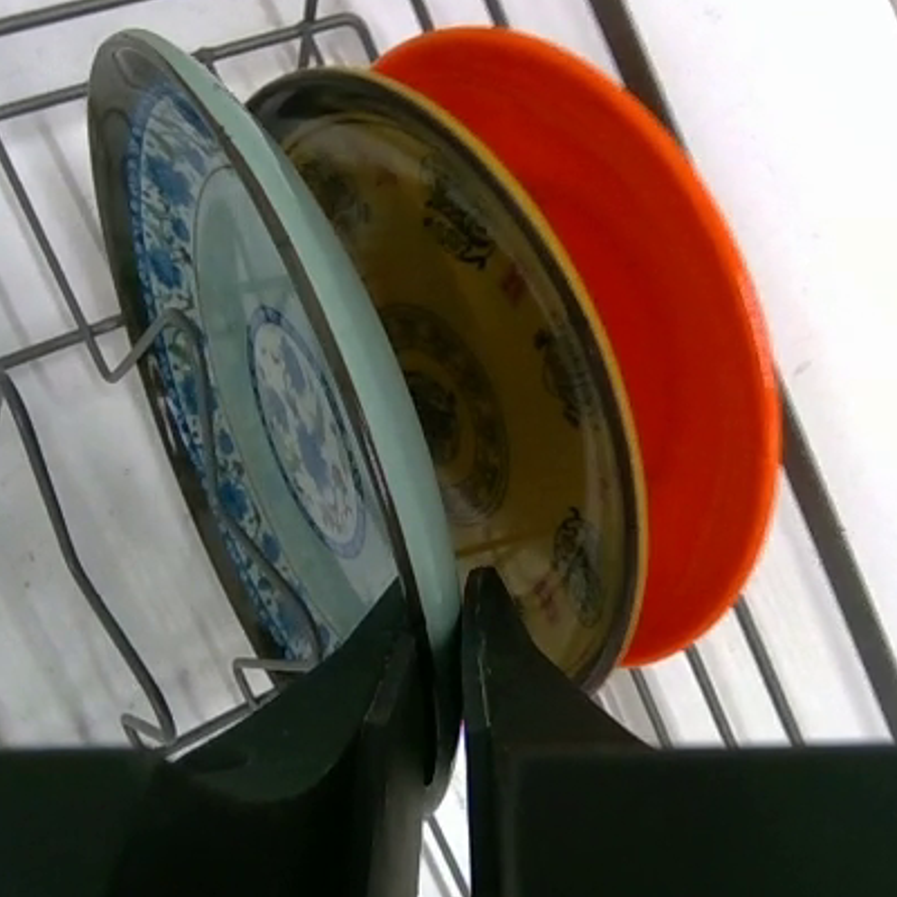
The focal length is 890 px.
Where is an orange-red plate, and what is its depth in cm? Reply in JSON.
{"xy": [608, 178], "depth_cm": 16.2}
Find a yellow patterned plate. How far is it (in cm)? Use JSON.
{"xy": [485, 310], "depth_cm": 17.8}
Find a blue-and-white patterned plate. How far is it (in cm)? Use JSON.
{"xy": [301, 451], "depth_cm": 18.4}
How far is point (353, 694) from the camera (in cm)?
9.1
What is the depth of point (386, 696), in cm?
9.1
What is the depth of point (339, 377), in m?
0.12
